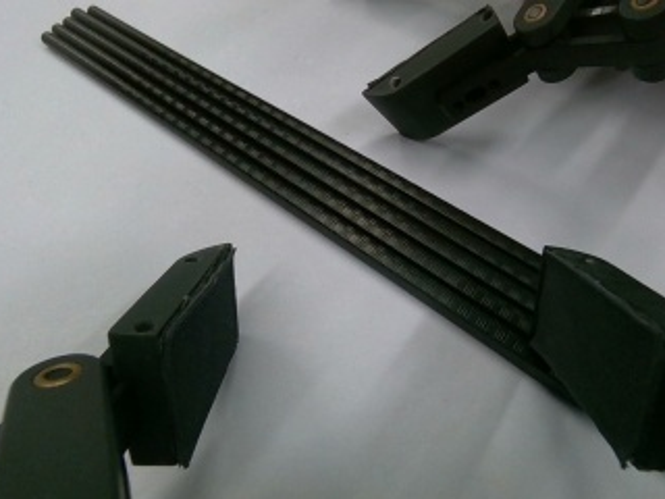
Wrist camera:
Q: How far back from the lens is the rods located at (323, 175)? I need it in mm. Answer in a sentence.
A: The z-distance from the camera to the rods located at (323, 175) is 125 millimetres.
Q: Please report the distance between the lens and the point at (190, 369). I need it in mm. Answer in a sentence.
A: Looking through the camera, the point at (190, 369) is about 69 millimetres away.
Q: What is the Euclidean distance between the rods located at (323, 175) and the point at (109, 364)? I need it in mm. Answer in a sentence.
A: The direct distance between the rods located at (323, 175) and the point at (109, 364) works out to 76 millimetres.
